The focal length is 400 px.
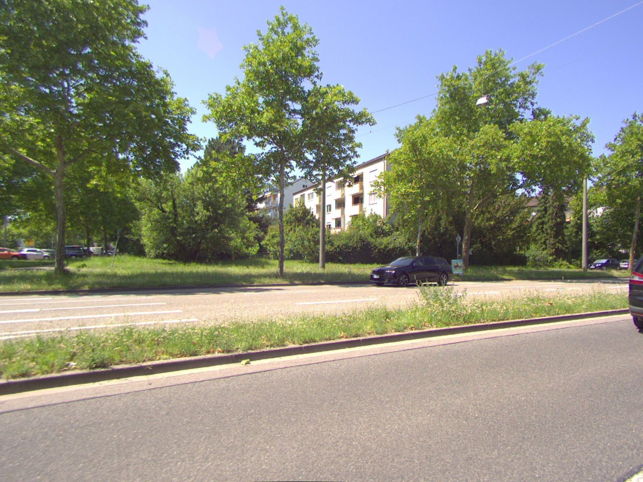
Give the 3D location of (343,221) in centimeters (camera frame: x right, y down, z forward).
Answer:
(308, -270, 5765)

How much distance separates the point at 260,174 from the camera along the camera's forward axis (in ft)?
74.7

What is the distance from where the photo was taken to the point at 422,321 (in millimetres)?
7008

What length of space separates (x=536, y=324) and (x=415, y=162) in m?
19.2

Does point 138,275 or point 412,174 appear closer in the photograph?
point 138,275

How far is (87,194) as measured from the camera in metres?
44.6

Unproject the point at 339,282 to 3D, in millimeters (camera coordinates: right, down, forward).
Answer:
(851, 1901, 19090)

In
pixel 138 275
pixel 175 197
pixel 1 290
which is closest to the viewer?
pixel 1 290

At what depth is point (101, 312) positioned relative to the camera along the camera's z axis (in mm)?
7989

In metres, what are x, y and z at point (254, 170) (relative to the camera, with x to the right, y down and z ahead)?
(-3.67, -3.67, 21.39)

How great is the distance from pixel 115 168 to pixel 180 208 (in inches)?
549

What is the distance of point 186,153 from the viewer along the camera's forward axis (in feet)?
65.1

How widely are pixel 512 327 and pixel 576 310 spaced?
9.60 feet

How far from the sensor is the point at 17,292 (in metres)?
11.8

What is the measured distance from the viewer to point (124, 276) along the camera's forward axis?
15720 mm

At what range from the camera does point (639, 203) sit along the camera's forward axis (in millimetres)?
41572

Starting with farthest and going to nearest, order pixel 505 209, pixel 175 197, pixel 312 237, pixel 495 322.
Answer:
pixel 505 209 > pixel 312 237 > pixel 175 197 > pixel 495 322

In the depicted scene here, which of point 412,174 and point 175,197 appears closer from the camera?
point 412,174

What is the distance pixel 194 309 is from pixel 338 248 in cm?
3139

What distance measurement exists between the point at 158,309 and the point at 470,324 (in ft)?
21.4

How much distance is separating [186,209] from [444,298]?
31623 mm

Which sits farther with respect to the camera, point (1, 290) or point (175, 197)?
point (175, 197)

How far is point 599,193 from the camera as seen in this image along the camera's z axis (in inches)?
1596
